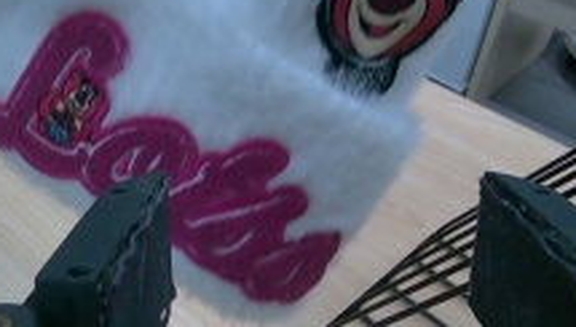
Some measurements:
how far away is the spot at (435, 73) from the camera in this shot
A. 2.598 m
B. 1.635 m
B.

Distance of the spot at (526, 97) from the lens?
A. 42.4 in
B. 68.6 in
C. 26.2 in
B.

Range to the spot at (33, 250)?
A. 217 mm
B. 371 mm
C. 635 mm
B.

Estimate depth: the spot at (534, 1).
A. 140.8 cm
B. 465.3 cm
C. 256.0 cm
A.

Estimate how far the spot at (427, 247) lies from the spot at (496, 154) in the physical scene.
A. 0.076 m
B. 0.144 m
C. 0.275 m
B.

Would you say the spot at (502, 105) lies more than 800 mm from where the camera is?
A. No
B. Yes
B.

